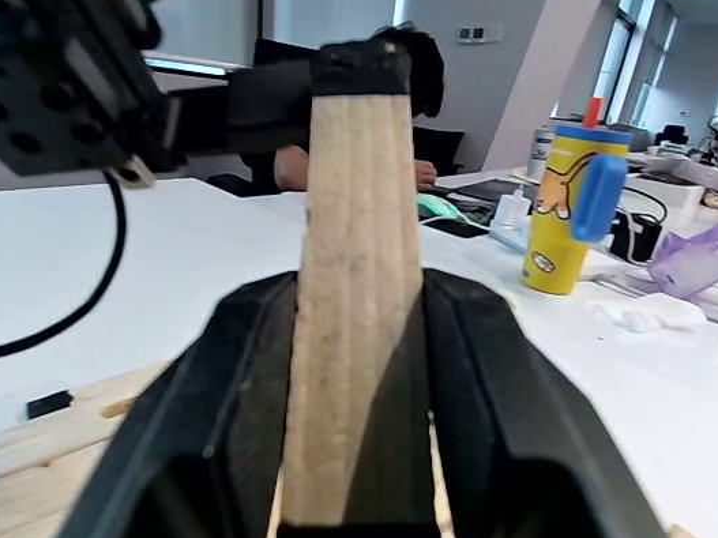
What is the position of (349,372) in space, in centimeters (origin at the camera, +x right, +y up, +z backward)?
(-0.2, -2.0, -8.1)

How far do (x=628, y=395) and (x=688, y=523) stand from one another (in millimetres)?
127

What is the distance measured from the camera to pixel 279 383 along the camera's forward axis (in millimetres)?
75

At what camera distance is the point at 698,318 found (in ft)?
1.612

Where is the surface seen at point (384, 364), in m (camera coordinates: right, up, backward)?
(0.005, -0.019, -0.082)

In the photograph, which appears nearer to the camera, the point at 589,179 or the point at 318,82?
the point at 318,82

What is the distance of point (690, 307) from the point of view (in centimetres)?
50.7

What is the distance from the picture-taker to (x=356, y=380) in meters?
0.080

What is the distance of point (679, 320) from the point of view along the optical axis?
49.1 cm

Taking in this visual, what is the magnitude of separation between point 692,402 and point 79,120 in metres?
0.466

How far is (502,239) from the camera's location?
74.4 cm

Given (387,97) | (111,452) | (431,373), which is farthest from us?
(387,97)

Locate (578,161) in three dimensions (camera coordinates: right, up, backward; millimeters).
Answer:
(253, 124, -487)

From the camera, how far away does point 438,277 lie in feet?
0.288

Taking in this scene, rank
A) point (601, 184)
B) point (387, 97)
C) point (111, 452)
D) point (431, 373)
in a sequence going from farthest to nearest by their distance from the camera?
1. point (601, 184)
2. point (387, 97)
3. point (431, 373)
4. point (111, 452)

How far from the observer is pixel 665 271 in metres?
0.569

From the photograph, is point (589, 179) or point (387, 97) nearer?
point (387, 97)

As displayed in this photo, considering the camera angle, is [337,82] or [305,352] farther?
[337,82]

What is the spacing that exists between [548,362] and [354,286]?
4.0 cm

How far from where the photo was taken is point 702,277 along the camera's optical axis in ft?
1.762

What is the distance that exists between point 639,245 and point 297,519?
0.815 meters

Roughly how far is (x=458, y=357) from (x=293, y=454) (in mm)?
35

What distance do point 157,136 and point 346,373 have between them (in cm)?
9.2
